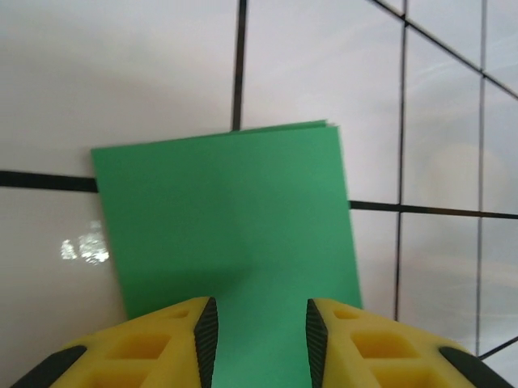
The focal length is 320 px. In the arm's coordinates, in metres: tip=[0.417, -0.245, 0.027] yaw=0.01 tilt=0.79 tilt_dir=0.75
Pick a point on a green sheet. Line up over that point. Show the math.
Green sheet: at (232, 217)
Where the gripper would land: (233, 299)
Offset right in the picture ≈ -0.001 m
Offset up in the picture ≈ 0.028 m
Picture right, in the arm's axes = (cos(yaw), sin(yaw)) = (cos(0.01), sin(0.01)) = (1.000, 0.010)
Picture up, in the arm's axes = (-sin(yaw), cos(yaw)) = (-0.010, 1.000)
Move = offset right · picture right + offset up · picture up = -0.001 · (1.000, 0.010) + 0.028 · (-0.010, 1.000) = (-0.001, 0.028) m
Target = tip + move = (0.417, -0.245) + (-0.001, 0.028) = (0.416, -0.217) m
Length of the move = √((-0.001)² + 0.028²) = 0.028 m
Lined up to begin with (within 0.02 m)? 0.028 ≥ 0.02, so no
